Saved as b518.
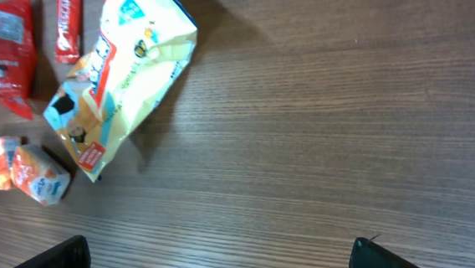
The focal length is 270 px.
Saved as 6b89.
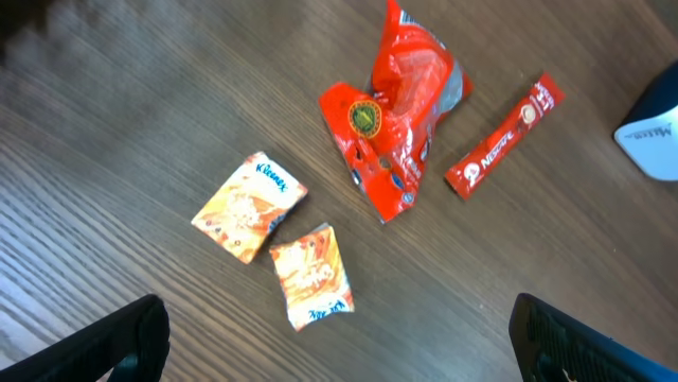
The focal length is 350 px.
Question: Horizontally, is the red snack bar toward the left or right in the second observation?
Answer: right

